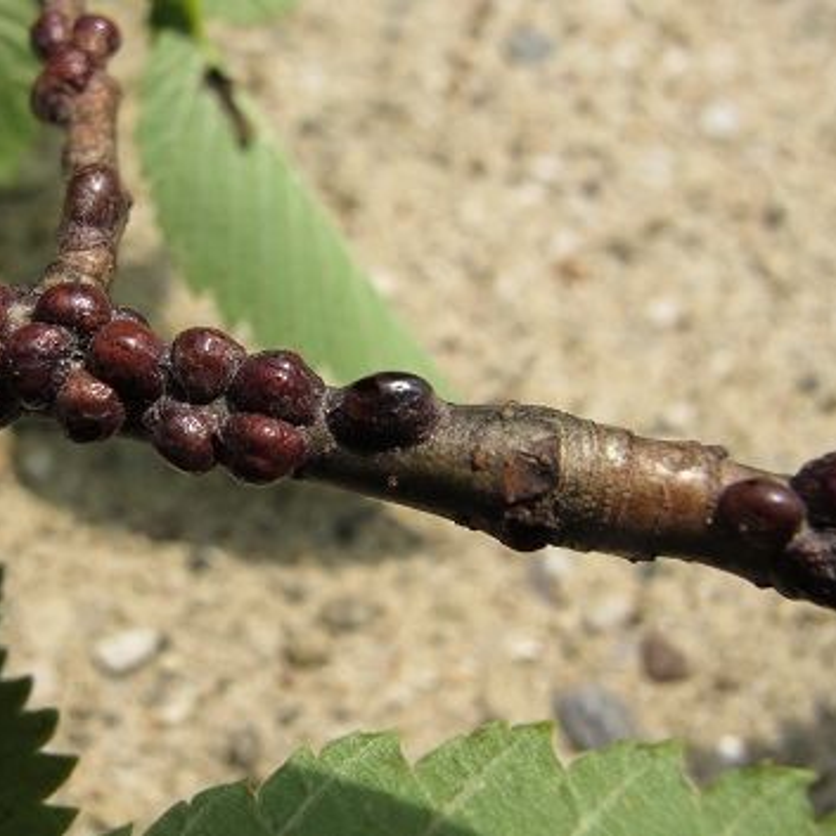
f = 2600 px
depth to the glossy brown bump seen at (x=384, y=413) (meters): 0.12
